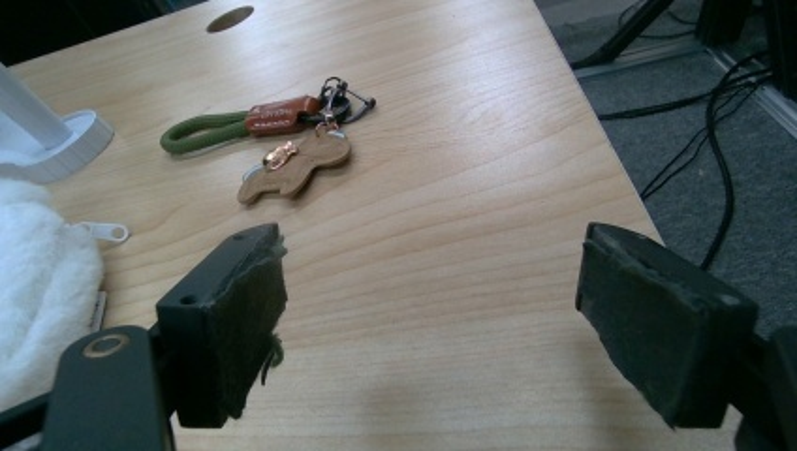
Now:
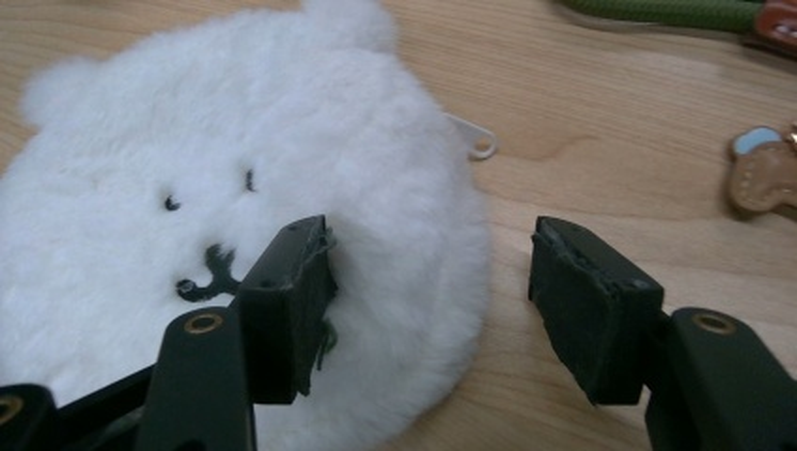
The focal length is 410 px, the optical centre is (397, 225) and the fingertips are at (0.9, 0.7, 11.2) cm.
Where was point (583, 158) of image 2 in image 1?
[178, 217]
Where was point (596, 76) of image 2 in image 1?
[189, 177]
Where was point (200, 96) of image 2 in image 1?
out of view
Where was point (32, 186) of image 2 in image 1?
out of view
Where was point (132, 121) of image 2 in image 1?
out of view
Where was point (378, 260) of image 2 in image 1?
out of view
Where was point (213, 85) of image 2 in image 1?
out of view
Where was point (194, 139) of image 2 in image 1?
out of view
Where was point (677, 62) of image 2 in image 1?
[230, 156]
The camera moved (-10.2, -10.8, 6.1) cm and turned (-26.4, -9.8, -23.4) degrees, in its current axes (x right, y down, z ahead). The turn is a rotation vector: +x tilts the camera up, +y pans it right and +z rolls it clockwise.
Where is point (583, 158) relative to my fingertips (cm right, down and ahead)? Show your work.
In image 1: (178, 217)
Lens distortion: small
Corrected for the turn = (178, 217) rotated by (26.4, 9.8, 23.4) degrees = (295, -61)
Parallax in x = 295 - 583 = -288 px
Pixels from centre = 295 - 397 = -102 px
Depth = (focal length · move right - pixels from centre · move ahead) / parallax = (410 · (-10.2) - (-102) · 6.1) / (-288) = (-4182 - (-622.2)) / (-288) = -3559.8 / (-288) = 12.4 cm
Right of the camera = (x - centre x) · depth / focal length = (583 - 397) · 12.4 / 410 = 5.6 cm
Down from the camera = (y - centre y) · depth / focal length = (158 - 225) · 12.4 / 410 = -2.0 cm
Offset = (right, down, depth) - fingertips = (5.6, -2.0, 12.4) - (0.9, 0.7, 11.2) = (4.7, -2.7, 1.2) cm
Would closing now pinch that exact spot? no
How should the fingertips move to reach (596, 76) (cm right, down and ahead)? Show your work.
In image 1: (189, 177)
Lens distortion: small
Corrected for the turn = (189, 177) rotated by (26.4, 9.8, 23.4) degrees = (317, -109)
Parallax in x = 317 - 596 = -279 px
Pixels from centre = 317 - 397 = -80 px
Depth = (focal length · move right - pixels from centre · move ahead) / parallax = (410 · (-10.2) - (-80) · 6.1) / (-279) = (-4182 - (-488)) / (-279) = -3694 / (-279) = 13.2 cm
Right of the camera = (x - centre x) · depth / focal length = (596 - 397) · 13.2 / 410 = 6.4 cm
Down from the camera = (y - centre y) · depth / focal length = (76 - 225) · 13.2 / 410 = -4.8 cm
Offset = (right, down, depth) - fingertips = (6.4, -4.8, 13.2) - (0.9, 0.7, 11.2) = (5.5, -5.5, 2.0) cm
Would closing now pinch that exact spot? no
